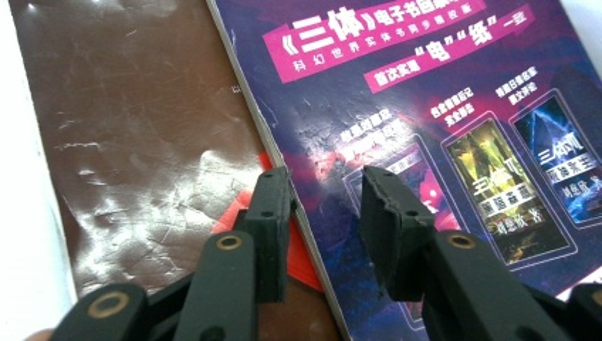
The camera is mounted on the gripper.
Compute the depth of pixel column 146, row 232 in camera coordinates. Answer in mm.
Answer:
It's 98mm away.
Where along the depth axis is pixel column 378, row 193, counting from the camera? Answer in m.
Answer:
0.084m from the camera.
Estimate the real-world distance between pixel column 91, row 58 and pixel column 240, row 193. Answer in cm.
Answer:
Close to 7.4cm.
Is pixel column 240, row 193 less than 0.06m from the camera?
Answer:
No.
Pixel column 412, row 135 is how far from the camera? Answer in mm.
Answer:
About 123mm.
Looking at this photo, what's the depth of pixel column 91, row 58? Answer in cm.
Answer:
Pixel column 91, row 58 sits about 11.2cm away.
